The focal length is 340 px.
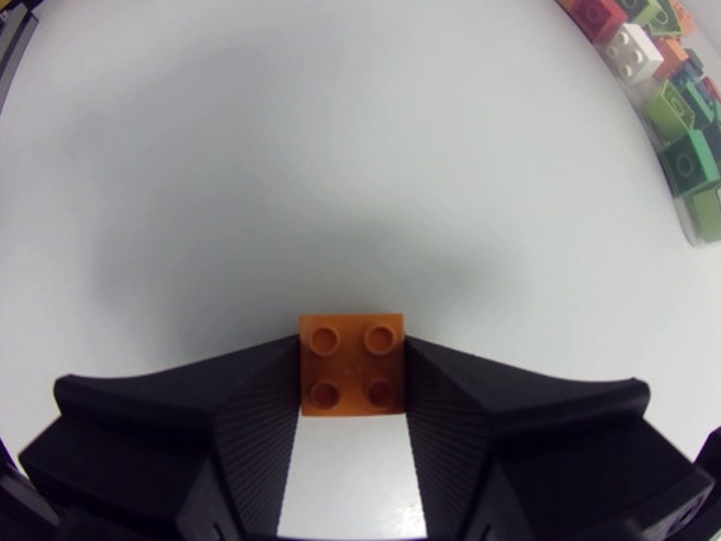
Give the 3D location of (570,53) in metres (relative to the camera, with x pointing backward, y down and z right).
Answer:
(-0.153, -0.135, 0.133)

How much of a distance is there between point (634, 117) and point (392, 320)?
202mm

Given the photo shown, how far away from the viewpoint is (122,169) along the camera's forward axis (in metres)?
0.126

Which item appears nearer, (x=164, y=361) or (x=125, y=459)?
(x=125, y=459)

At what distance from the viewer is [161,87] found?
134 millimetres

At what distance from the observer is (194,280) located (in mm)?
119

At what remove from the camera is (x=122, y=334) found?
11.4 cm

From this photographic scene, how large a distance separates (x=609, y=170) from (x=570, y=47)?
3.67 inches

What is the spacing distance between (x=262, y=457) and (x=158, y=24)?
233 millimetres

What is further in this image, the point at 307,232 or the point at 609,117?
the point at 609,117

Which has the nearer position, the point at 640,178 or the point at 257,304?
the point at 257,304

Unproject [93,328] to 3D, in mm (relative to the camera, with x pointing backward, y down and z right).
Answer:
(-113, 27, -114)

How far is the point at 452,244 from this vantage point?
0.415ft

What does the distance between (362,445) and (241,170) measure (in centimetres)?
11.5

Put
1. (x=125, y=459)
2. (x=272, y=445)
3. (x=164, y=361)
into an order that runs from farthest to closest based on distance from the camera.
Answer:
(x=164, y=361), (x=272, y=445), (x=125, y=459)

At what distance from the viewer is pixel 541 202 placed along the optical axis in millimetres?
132

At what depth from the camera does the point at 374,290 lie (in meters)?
0.122

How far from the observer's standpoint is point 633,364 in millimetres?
121

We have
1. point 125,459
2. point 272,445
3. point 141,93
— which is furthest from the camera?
point 141,93

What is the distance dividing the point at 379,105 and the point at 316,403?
12.0cm

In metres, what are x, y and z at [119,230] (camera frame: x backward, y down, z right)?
(-0.121, -0.016, -0.104)

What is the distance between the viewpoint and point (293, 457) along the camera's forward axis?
0.361 feet
